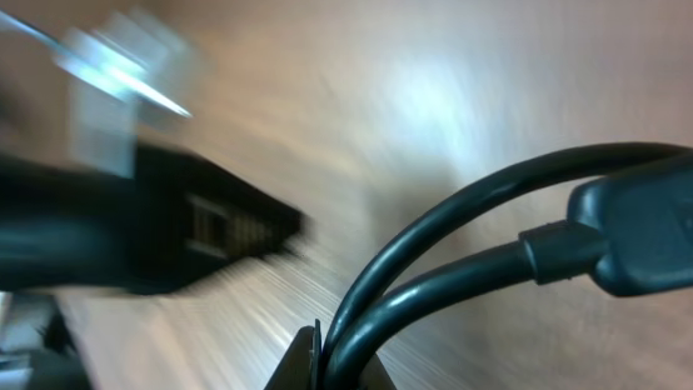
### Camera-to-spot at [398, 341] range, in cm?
The estimated depth of the spot at [398, 341] from the camera is 26.5 cm.

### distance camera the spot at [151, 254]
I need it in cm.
The spot at [151, 254] has a depth from the camera of 16.8 cm.

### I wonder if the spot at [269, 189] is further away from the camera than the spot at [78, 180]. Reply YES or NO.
YES

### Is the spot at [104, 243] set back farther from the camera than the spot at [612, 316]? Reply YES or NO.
NO

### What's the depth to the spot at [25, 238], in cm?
The image puts the spot at [25, 238] at a depth of 15.4 cm.

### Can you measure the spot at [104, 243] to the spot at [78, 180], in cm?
The actual distance between the spot at [104, 243] and the spot at [78, 180] is close to 3.2 cm.

